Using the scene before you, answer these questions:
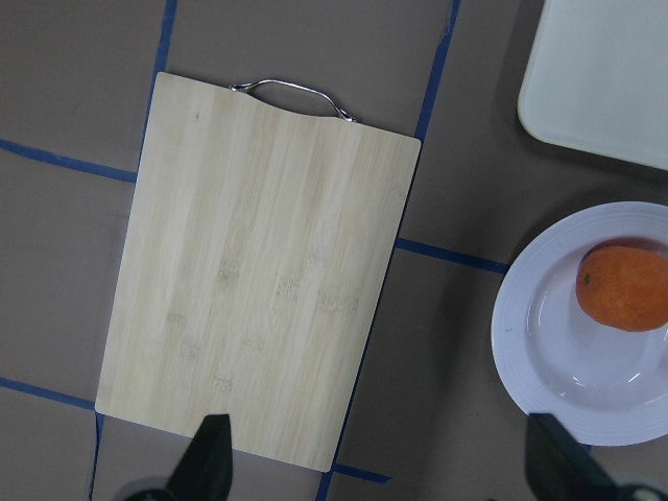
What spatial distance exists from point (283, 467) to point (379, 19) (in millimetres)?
436

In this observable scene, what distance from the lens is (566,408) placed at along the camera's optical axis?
1.462ft

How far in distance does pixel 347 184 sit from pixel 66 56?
0.279m

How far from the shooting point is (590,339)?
1.479 ft

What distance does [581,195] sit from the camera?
43.5 cm

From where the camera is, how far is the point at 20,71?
0.439 meters

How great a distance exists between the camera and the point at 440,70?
1.386ft

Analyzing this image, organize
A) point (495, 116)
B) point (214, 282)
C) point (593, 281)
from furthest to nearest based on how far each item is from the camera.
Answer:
point (214, 282) → point (495, 116) → point (593, 281)

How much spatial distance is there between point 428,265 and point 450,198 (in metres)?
0.065

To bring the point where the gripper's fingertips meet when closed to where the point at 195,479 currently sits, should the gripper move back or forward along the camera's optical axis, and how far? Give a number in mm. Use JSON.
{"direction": "back", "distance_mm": 47}

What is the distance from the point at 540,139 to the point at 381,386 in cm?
27.1

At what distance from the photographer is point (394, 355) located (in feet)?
1.531

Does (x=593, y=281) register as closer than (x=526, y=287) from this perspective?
Yes

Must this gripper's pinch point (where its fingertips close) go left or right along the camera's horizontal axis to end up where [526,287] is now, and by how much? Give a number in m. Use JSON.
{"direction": "right", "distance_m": 0.155}

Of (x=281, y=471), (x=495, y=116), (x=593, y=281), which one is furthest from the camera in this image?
(x=281, y=471)

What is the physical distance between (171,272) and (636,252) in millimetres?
404

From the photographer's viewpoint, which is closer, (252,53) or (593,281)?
(593,281)

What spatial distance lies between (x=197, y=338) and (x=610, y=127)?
42.2 centimetres

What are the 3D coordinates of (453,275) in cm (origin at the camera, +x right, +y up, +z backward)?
(10.8, -2.4, -45.2)

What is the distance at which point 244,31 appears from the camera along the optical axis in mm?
425

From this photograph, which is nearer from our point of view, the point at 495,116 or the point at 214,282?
the point at 495,116

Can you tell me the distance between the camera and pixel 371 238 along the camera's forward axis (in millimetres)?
443

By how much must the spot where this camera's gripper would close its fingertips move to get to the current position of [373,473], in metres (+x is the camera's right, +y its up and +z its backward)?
(0.023, -0.167, -0.326)

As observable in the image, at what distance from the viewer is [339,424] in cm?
47.3

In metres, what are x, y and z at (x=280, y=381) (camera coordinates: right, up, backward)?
(-0.057, -0.128, -0.468)

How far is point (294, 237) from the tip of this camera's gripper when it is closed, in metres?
0.298

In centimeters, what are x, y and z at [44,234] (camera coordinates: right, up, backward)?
(-28.3, 1.5, -46.3)
